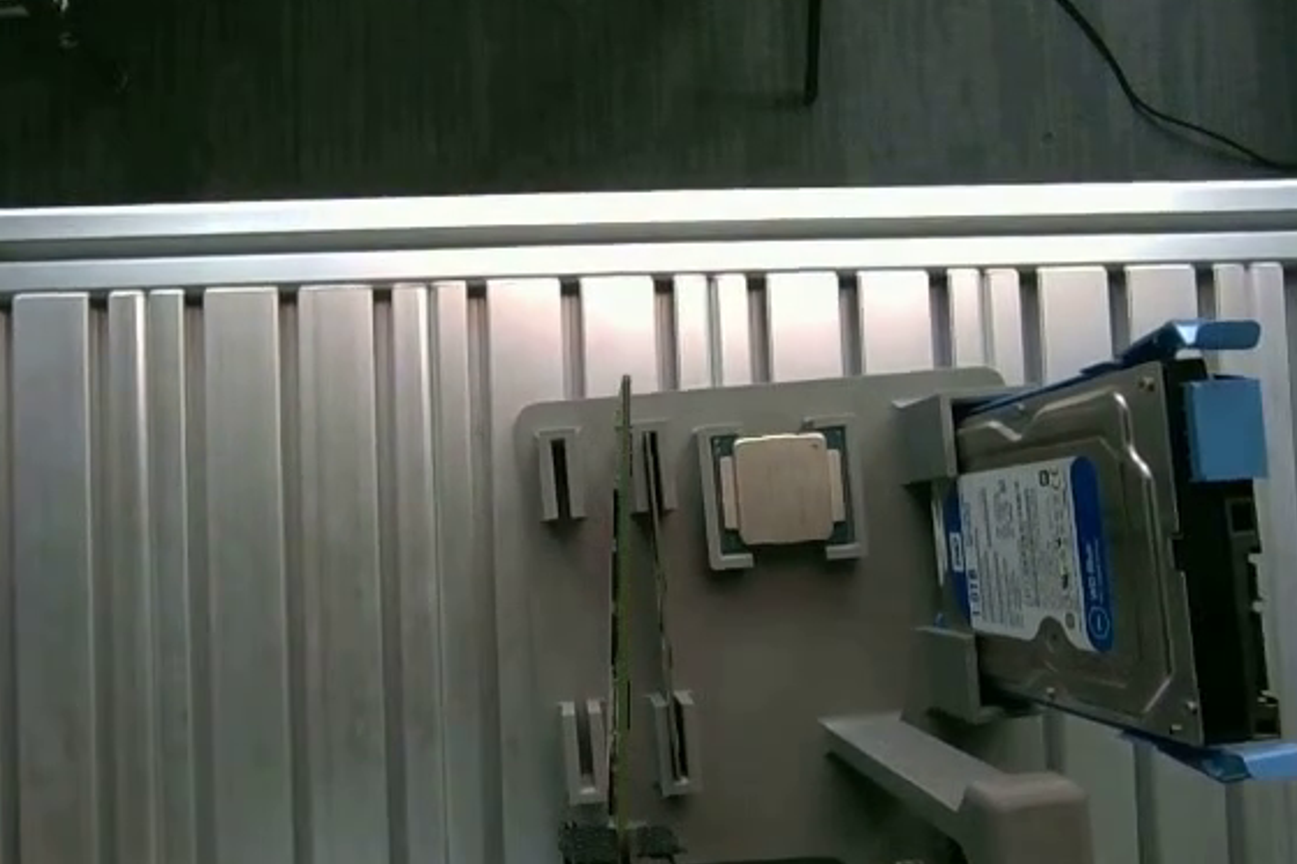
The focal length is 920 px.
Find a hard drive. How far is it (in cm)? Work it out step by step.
Position in the image: (1098, 573)
Opposite edges: (1081, 381), (1117, 724)
Size in pixels = sqrt((1117 - 1081)**2 + (724 - 381)**2) = 345 px
Actual size ~ 10.1 cm
Depth = focal length * actual size / size in pixels = 920 * 10.1 / 345 = 26.9 cm
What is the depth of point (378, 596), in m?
0.38
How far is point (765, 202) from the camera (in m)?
0.39
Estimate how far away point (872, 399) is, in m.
0.38
